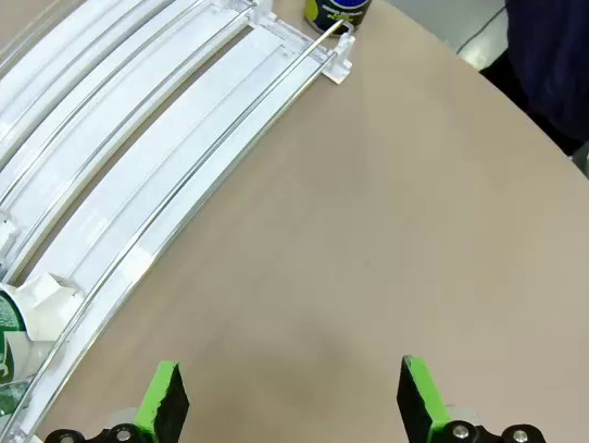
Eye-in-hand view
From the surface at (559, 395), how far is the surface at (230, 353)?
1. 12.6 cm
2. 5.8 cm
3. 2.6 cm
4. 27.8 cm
4
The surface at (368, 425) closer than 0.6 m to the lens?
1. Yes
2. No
1
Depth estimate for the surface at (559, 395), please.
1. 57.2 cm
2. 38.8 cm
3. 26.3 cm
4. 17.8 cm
3
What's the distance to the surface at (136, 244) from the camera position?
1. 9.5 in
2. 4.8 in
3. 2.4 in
1
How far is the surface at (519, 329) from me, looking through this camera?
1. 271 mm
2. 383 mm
1
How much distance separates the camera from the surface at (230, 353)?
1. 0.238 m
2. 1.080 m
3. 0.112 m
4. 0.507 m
1
